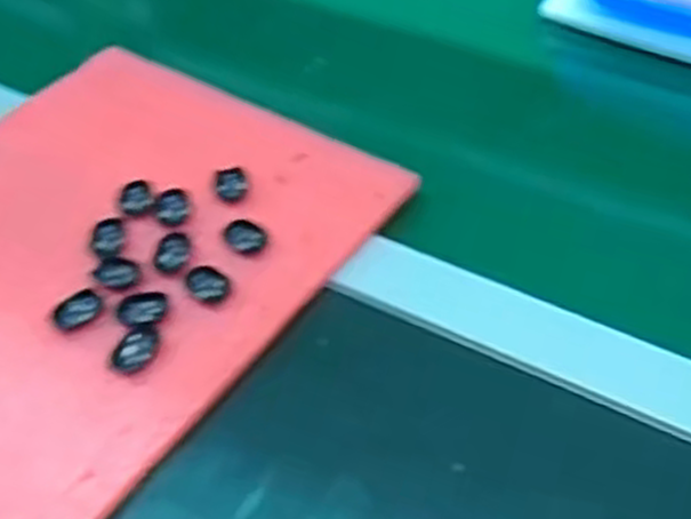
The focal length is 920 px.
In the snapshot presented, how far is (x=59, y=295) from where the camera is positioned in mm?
488

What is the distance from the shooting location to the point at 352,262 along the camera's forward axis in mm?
502

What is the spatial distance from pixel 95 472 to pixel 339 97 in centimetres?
70.0

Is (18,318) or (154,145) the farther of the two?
(154,145)

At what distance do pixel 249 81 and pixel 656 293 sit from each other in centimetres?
52.9

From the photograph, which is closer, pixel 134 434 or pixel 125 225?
pixel 134 434

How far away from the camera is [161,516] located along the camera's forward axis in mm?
411

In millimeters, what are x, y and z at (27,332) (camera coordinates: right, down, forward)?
(-155, 35, 474)

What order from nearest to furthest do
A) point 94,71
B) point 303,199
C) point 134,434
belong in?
point 134,434 < point 303,199 < point 94,71

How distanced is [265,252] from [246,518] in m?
0.152

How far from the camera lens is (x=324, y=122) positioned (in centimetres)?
106.9

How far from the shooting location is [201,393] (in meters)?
0.448

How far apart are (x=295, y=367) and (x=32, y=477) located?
0.409 ft

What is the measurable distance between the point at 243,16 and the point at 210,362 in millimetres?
672

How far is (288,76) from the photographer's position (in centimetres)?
106.1

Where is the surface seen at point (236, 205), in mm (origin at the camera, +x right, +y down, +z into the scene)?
(-61, -31, 531)

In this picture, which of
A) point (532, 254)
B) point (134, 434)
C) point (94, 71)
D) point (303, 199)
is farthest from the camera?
point (532, 254)

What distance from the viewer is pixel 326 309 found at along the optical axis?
480mm

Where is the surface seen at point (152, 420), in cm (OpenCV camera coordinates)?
(-8.8, 7.4, 44.0)

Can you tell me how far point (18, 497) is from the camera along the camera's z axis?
42.0 cm

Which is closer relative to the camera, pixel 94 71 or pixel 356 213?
pixel 356 213

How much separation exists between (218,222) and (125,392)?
0.373ft

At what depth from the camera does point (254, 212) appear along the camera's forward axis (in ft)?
1.728
